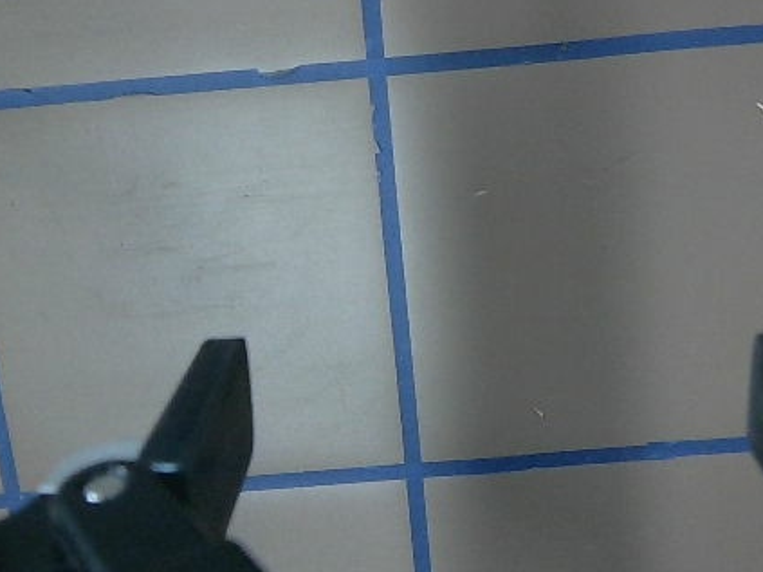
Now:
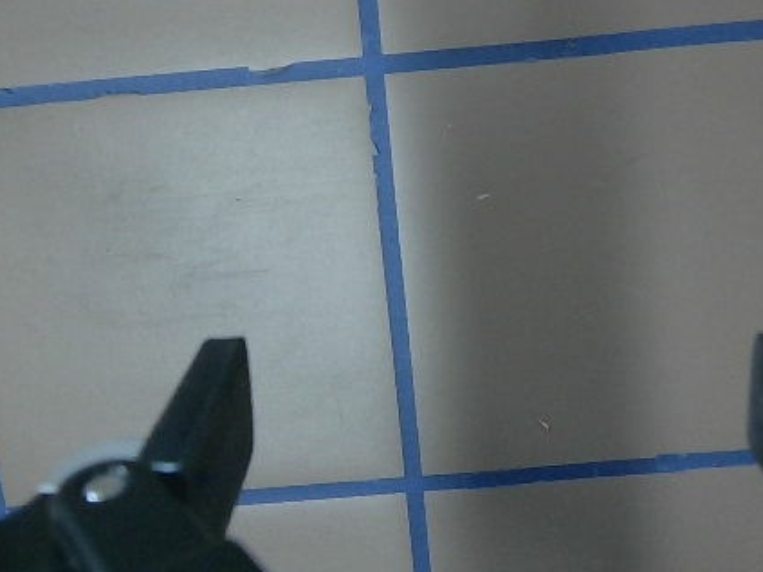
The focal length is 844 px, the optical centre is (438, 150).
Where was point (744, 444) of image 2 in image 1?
[735, 434]
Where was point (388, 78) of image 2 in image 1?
[390, 80]
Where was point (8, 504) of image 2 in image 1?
[21, 490]
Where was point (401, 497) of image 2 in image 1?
[401, 483]
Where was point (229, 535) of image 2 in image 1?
on the gripper
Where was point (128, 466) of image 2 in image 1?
on the gripper
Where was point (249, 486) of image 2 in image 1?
[254, 474]
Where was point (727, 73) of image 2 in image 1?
[713, 75]
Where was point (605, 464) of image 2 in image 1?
[597, 452]
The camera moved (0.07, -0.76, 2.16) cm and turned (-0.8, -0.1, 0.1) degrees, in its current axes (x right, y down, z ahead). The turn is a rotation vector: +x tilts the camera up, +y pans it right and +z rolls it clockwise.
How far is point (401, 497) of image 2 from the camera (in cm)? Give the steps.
Match in image 1: (401, 483)
Lens distortion: small
Corrected for the turn = (401, 483) rotated by (0.8, 0.1, -0.1) degrees = (403, 469)
Parallax in y = 469 - 497 = -28 px
Pixels from centre = 469 - 150 = 319 px
Depth = (focal length * move down - pixels from centre * move ahead) / parallax = (844 * (-0.76) - 319 * 2.16) / (-28) = (-641.44 - 689.04) / (-28) = -1330.48 / (-28) = 47.5 cm
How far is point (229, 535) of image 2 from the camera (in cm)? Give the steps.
Match in image 1: it moves with the camera, so can't triangulate
Depth by eye: about 48.3 cm
